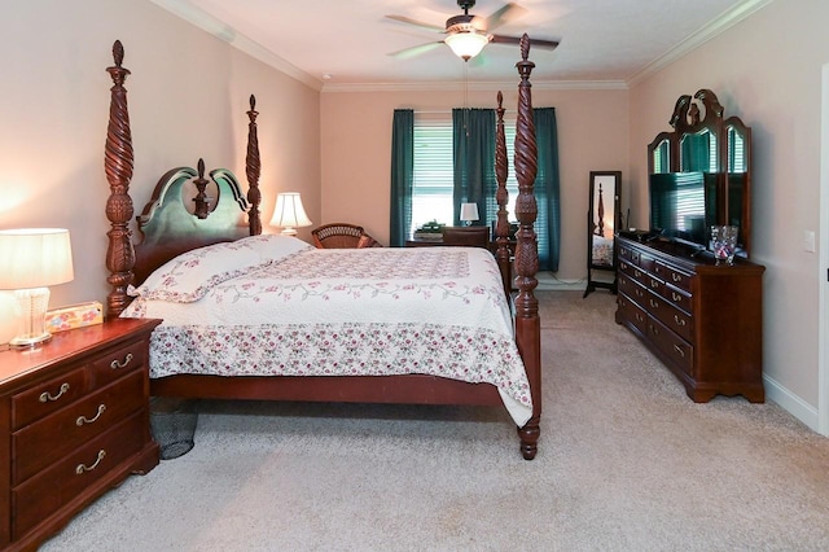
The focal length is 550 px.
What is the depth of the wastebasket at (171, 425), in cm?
321.1
